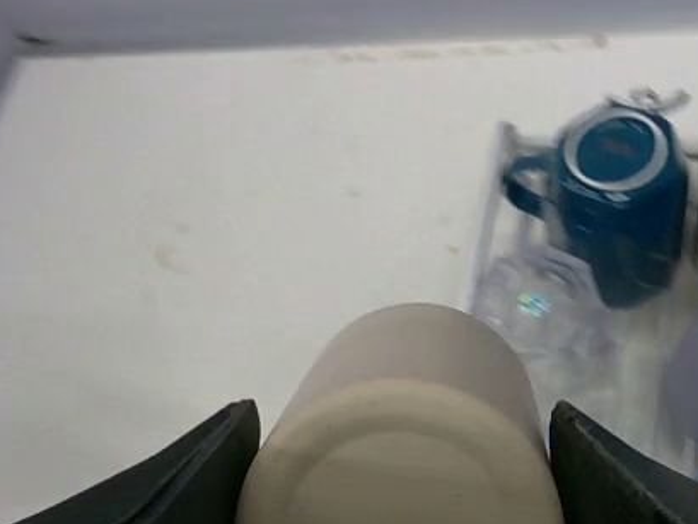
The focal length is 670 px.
Query: Between pixel x=632, y=436 and pixel x=229, y=176, which is at greater depth?
Result: pixel x=229, y=176
Query: Between pixel x=311, y=243 and pixel x=553, y=347, which is at greater depth?
Result: pixel x=311, y=243
Query: Between pixel x=596, y=79 and pixel x=81, y=287, which is at greater depth?
Result: pixel x=81, y=287
Query: Pixel x=203, y=268 is how far from the camera? Measure in inches. Leave out the unit.
Result: 23
Query: Can you estimate how far pixel x=81, y=287 is from pixel x=229, y=176? Measure in inches. Leave out the unit.
Result: 7
Query: how far is it pixel x=596, y=79 to pixel x=632, y=436
Measure in inches. Leave out the unit.
Result: 11
Query: Length of the straight line joining pixel x=553, y=347 and pixel x=311, y=243? Measure in inches. Leave out the unit.
Result: 11
